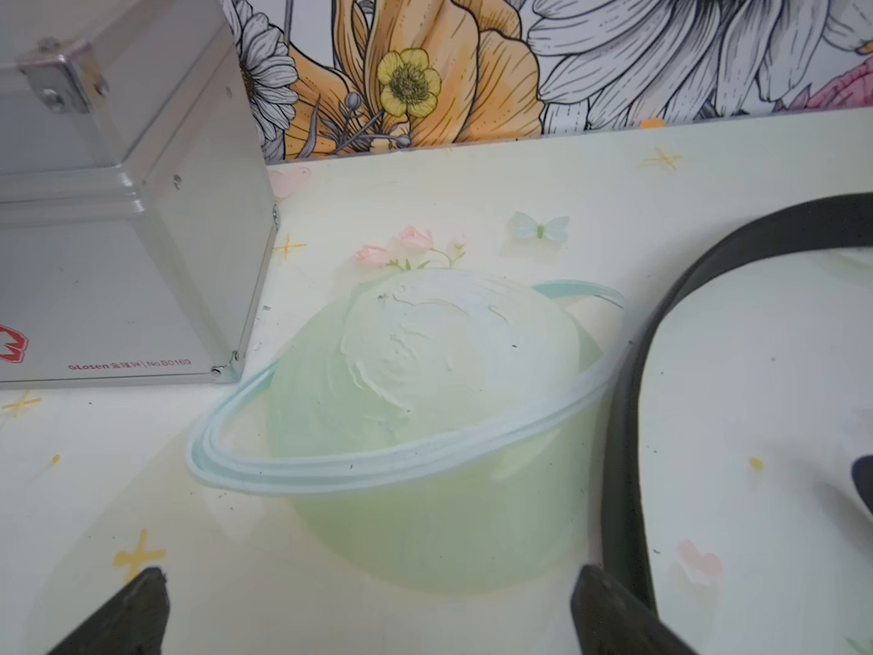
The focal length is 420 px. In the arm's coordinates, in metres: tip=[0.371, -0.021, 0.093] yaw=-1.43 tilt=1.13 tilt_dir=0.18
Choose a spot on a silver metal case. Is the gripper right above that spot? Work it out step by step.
Silver metal case: pixel (21, 256)
Going straight down, the gripper lands at: (394, 640)
Gap right in the picture ≈ -0.143 m
Gap up in the picture ≈ 0.114 m
Picture right, in the arm's axes = (cos(yaw), sin(yaw)) = (cos(-1.43), sin(-1.43)) = (0.140, -0.990)
Picture up, in the arm's axes = (-sin(yaw), cos(yaw)) = (0.990, 0.140)
Move = gap right · picture right + gap up · picture up = -0.143 · (0.140, -0.990) + 0.114 · (0.990, 0.140) = (0.093, 0.158) m
Goal = tip + move = (0.371, -0.021) + (0.093, 0.158) = (0.464, 0.137) m
Distance to move = √(0.093² + 0.158²) = 0.183 m
Lined up (within 0.02 m)? 0.183 ≥ 0.02, so no
